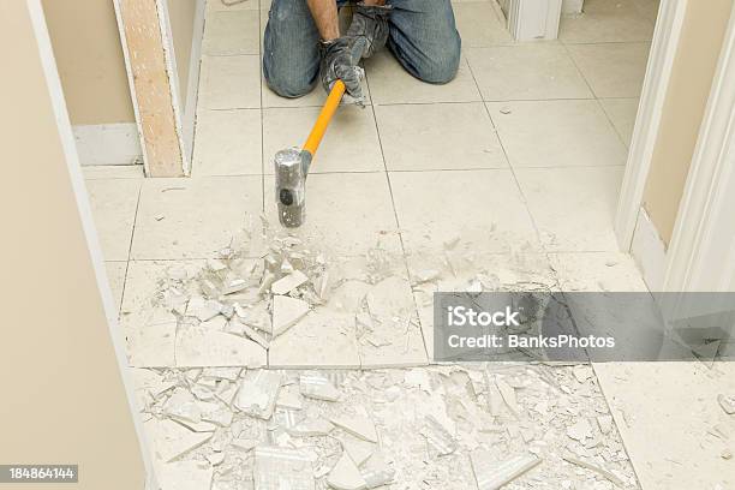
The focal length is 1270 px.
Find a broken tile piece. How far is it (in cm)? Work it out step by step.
Location: (216, 350)
Opposite edges: (177, 344), (266, 356)
Span in pixels = sqrt((266 - 177)^2 + (356 - 344)^2) = 90 px
True span: about 19.3 cm
Distance from the camera = focal length * true span / span in pixels = 1270 * 19.3 / 90 = 272.3 cm
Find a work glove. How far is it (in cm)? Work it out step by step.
Location: (341, 67)
Opposite edges: (329, 41), (357, 102)
Span in pixels = sqrt((357 - 329)^2 + (102 - 41)^2) = 67 px
True span: about 17.8 cm
Distance from the camera = focal length * true span / span in pixels = 1270 * 17.8 / 67 = 337.4 cm
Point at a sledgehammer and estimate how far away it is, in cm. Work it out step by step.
Location: (302, 157)
Opposite edges: (280, 220), (359, 40)
Span in pixels = sqrt((359 - 280)^2 + (220 - 40)^2) = 197 px
True span: about 46.0 cm
Distance from the camera = focal length * true span / span in pixels = 1270 * 46.0 / 197 = 296.5 cm
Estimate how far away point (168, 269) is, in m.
2.932
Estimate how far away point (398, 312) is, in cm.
282.8
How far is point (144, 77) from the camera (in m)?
3.089
